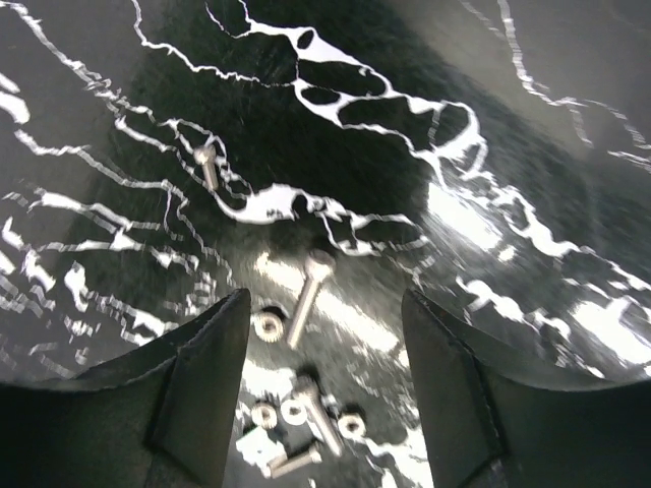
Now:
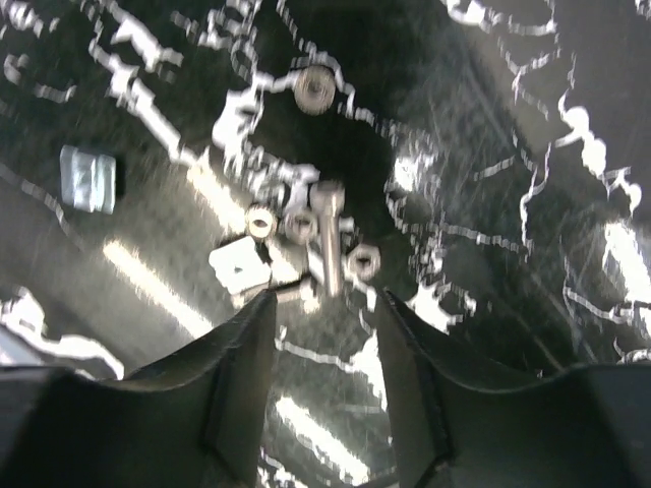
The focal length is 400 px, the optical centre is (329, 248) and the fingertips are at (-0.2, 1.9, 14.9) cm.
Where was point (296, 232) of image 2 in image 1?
[294, 414]
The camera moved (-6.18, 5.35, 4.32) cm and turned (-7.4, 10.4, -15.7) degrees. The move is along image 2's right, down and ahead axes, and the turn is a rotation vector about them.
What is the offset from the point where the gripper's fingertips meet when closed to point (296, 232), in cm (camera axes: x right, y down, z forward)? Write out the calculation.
Same point in image 1: (294, 414)
Lens distortion: small
Corrected for the turn = (294, 414) rotated by (7.4, -10.4, 15.7) degrees = (185, 337)
Parallax in x = 185 - 296 = -111 px
Pixels from centre = 185 - 329 = -144 px
Depth = (focal length * move right - pixels from centre * move ahead) / parallax = (400 * (-6.18) - (-144) * 4.32) / (-111) = (-2472 - (-622.08)) / (-111) = -1849.92 / (-111) = 16.7 cm
Right of the camera = (x - centre x) * depth / focal length = (296 - 329) * 16.7 / 400 = -1.4 cm
Down from the camera = (y - centre y) * depth / focal length = (232 - 248) * 16.7 / 400 = -0.7 cm
Offset = (right, down, depth) - fingertips = (-1.4, -0.7, 16.7) - (-0.2, 1.9, 14.9) = (-1.2, -2.6, 1.8) cm
Would closing now pinch that exact spot? no
